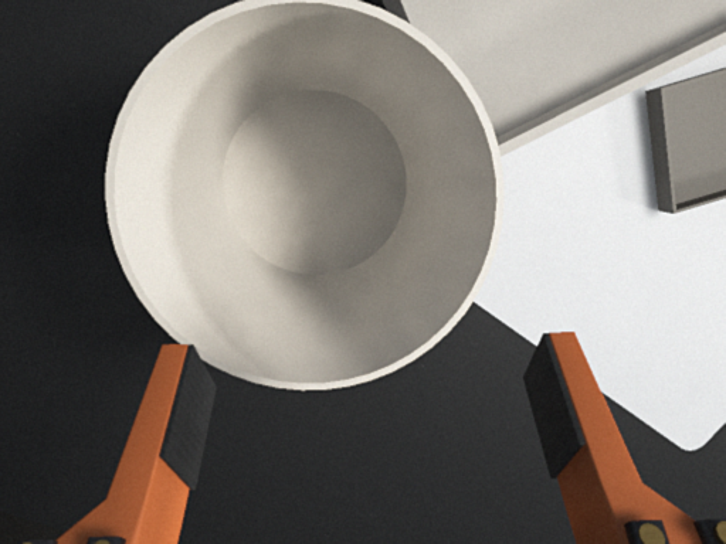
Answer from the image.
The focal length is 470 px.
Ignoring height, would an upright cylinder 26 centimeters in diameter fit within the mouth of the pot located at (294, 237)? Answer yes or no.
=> no
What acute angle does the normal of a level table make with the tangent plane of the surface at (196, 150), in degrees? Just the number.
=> 10
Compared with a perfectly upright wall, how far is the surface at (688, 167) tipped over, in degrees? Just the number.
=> 90
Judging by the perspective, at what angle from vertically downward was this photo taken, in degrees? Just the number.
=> 16
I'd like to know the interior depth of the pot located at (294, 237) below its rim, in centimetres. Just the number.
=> 14
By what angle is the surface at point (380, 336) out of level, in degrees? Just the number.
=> 85
